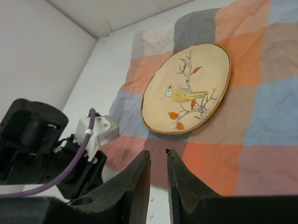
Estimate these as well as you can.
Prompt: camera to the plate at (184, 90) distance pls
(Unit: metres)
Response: Somewhere near 0.466 m.

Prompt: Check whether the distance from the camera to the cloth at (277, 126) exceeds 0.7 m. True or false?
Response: false

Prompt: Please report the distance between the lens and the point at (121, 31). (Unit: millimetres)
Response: Maybe 844 mm.

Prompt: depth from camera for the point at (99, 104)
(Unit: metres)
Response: Its depth is about 0.693 m.

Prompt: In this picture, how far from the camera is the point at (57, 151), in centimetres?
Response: 39.2 cm or so.

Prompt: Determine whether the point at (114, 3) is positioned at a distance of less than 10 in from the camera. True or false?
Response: false

